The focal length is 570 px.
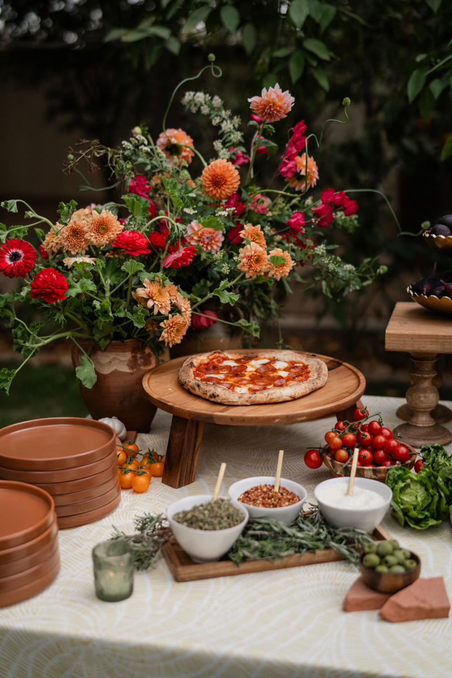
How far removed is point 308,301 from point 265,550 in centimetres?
582

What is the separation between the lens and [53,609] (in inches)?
43.1

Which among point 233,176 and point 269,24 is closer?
point 233,176

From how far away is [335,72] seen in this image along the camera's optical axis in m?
3.93

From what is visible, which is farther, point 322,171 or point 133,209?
point 322,171

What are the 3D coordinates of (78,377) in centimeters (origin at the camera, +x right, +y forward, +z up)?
(-42, 164, -11)

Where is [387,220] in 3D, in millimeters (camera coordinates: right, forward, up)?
(1028, 3641, 755)

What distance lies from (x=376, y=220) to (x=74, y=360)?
106 inches

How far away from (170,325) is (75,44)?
10.3 feet

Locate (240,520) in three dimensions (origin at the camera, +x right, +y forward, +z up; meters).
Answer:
(0.03, 1.15, -0.37)

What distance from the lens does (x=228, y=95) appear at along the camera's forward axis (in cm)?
526

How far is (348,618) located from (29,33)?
15.8ft

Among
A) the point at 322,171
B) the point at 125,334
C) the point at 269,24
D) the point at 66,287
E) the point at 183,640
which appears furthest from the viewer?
the point at 322,171

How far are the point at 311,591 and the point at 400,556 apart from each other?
191 millimetres

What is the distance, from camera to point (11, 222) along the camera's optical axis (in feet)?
24.2

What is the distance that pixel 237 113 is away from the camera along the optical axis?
4.99 m

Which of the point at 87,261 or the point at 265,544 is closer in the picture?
the point at 265,544

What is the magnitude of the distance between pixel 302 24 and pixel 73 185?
604 centimetres

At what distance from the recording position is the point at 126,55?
472 centimetres

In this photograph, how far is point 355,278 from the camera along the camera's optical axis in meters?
2.07

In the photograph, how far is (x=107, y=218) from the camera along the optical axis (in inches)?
61.9

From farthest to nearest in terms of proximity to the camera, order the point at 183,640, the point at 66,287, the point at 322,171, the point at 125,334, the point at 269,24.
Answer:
the point at 322,171
the point at 269,24
the point at 125,334
the point at 66,287
the point at 183,640

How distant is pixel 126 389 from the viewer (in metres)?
1.78
